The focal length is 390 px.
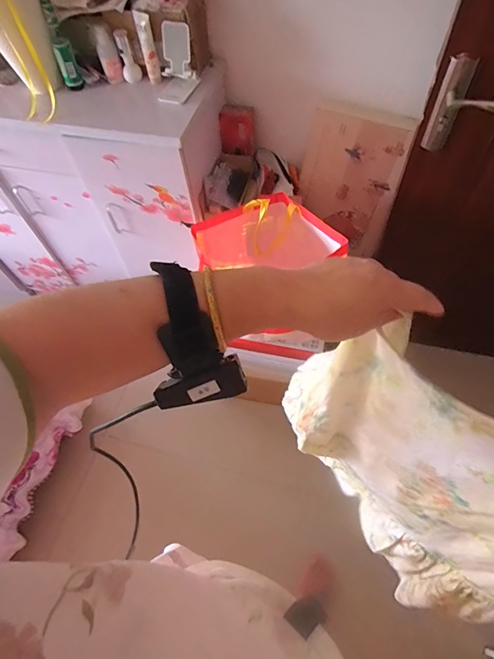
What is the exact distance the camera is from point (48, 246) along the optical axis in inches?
54.61

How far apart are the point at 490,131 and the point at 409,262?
1.302 ft

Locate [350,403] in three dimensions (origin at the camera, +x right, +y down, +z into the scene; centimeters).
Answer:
(11.4, 8.2, 43.2)

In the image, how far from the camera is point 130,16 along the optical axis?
85.9cm

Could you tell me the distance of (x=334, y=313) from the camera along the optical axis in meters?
0.285

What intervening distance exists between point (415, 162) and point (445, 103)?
0.152 metres

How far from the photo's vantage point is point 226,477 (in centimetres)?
165.2

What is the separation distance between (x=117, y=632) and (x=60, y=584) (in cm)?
4.6

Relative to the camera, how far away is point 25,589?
0.615 ft

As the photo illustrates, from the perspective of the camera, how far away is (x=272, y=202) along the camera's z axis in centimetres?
96.6

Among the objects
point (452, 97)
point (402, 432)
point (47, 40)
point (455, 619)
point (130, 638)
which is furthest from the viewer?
point (455, 619)

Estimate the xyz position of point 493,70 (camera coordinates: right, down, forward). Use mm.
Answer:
(457, -481, 724)

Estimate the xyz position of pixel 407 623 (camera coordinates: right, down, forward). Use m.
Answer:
(0.473, 0.869, 1.151)

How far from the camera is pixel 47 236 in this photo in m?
1.321

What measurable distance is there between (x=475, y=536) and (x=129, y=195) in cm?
98.3

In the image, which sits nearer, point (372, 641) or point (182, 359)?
point (182, 359)

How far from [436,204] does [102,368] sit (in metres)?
0.980

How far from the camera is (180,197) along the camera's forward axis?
0.957 metres

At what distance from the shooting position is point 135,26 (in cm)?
86.7

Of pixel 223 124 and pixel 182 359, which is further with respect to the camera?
pixel 223 124

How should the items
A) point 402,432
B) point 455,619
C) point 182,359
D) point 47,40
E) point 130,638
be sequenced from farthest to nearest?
1. point 455,619
2. point 47,40
3. point 402,432
4. point 182,359
5. point 130,638

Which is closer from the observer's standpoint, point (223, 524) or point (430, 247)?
point (430, 247)

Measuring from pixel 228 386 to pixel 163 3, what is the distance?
93.8 cm
